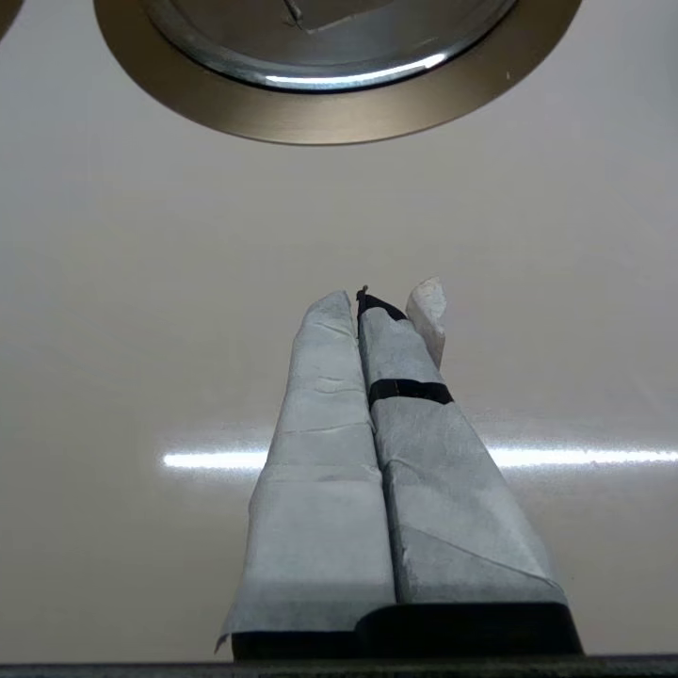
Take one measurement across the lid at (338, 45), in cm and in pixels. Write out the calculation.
True span ≈ 16.6 cm
Endpoints: (175, 45), (470, 45)
Span in pixels = 470 − 175 = 295 px
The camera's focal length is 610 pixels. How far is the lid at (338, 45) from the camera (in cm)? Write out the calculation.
Distance from the camera = focal length × true span / span in pixels = 610 × 16.6 / 295 = 34.3 cm
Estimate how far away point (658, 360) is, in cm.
26.5
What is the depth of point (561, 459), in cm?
25.4
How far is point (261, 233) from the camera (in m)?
0.307
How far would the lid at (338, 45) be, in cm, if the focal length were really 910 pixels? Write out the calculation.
Distance from the camera = focal length × true span / span in pixels = 910 × 16.6 / 295 = 51.2 cm
